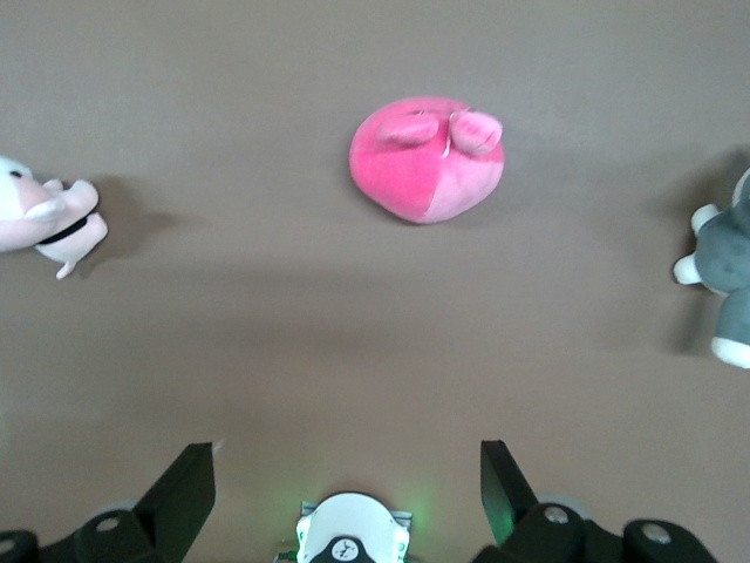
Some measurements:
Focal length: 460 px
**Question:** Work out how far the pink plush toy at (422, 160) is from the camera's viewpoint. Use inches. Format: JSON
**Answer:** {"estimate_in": 19.6}

